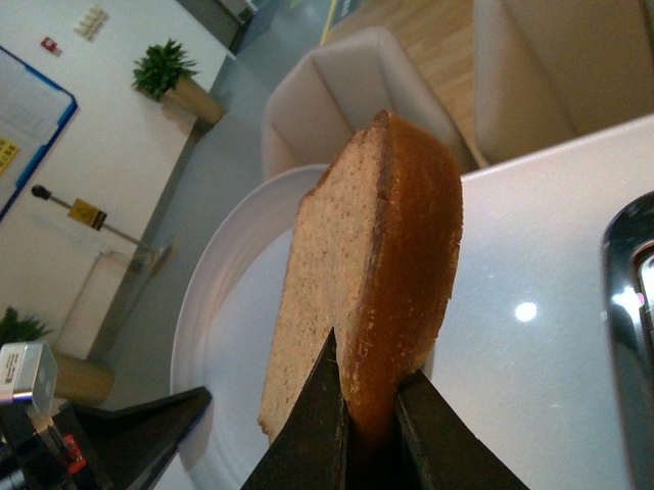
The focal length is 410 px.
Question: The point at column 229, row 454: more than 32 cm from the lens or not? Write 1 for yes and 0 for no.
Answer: 0

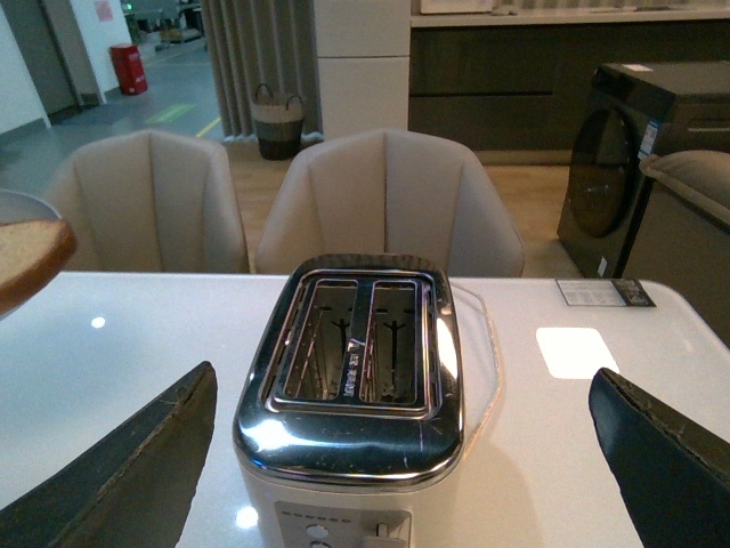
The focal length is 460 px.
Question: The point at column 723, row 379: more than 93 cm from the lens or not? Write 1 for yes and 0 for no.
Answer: 0

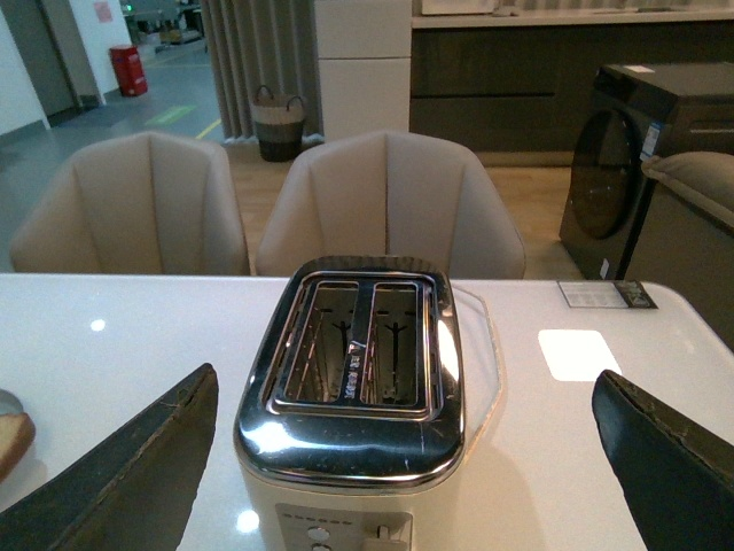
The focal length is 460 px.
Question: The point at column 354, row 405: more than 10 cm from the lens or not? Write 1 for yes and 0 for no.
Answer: 1

